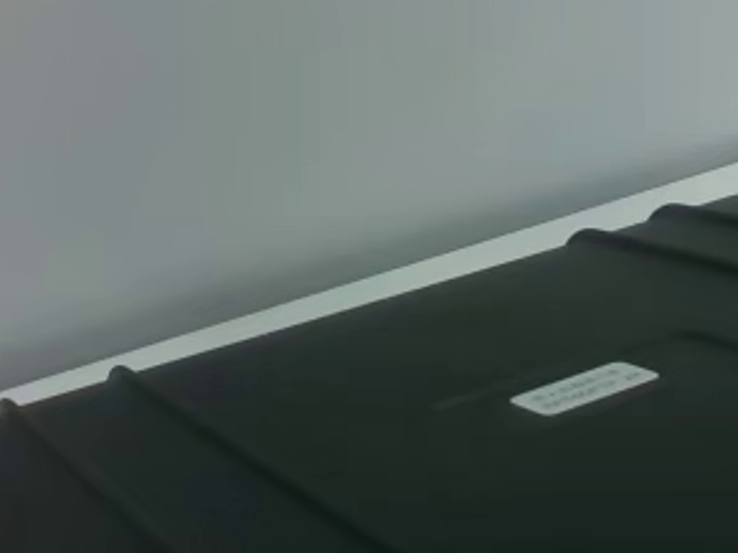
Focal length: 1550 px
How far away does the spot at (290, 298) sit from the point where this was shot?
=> 23.1 inches
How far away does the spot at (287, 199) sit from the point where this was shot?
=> 21.6 inches
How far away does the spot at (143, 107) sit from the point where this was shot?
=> 19.1 inches
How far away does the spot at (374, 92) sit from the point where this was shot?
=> 20.9 inches
